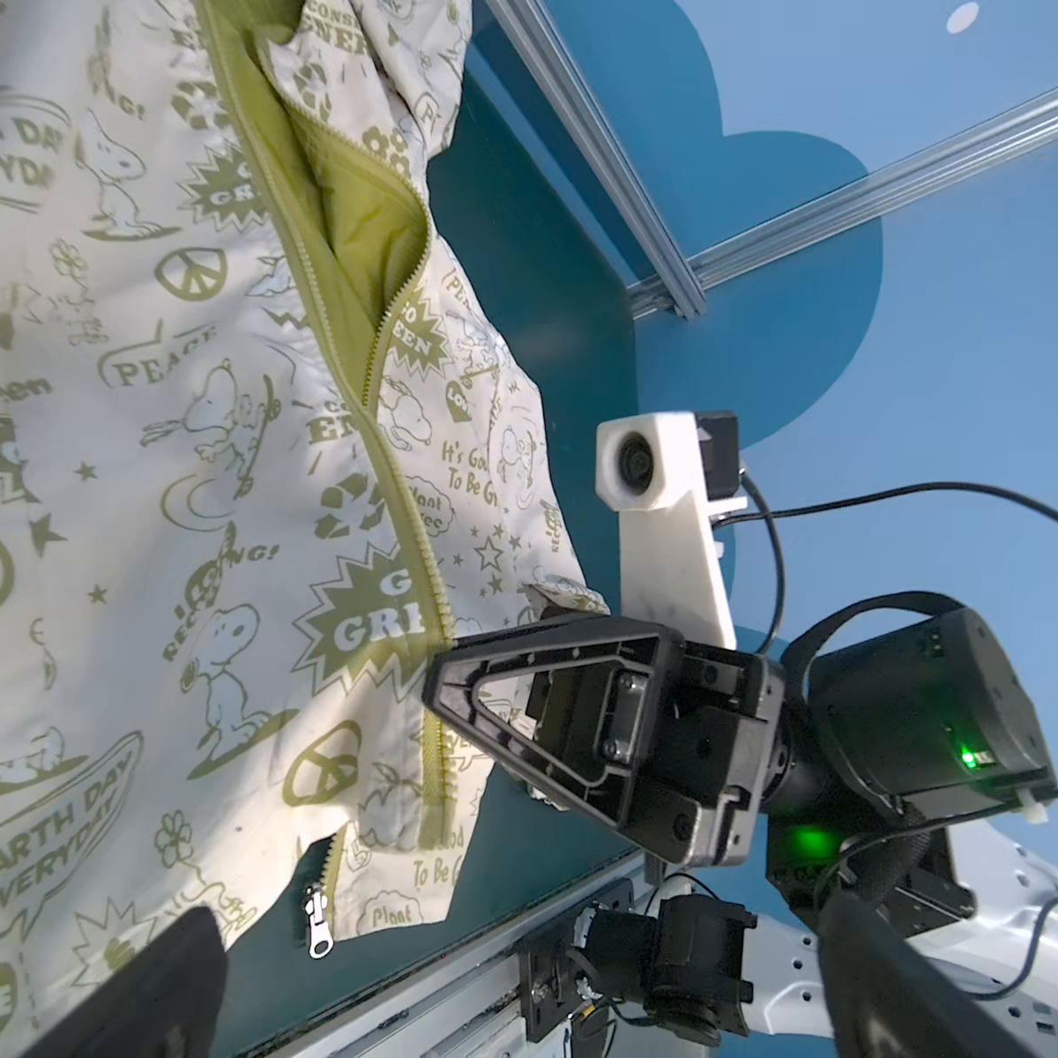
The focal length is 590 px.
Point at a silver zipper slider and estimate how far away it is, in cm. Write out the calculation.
Pixel: (316, 894)
Opposite edges: (313, 883), (321, 956)
Size in the image = √((321 − 313)² + (956 − 883)²) = 73 px
Actual size ≈ 3.7 cm
Depth = focal length × actual size ÷ size in the image = 590 × 3.7 ÷ 73 = 29.9 cm
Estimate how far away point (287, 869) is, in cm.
26.0
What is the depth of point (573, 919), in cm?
50.0
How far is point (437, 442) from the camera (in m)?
0.415
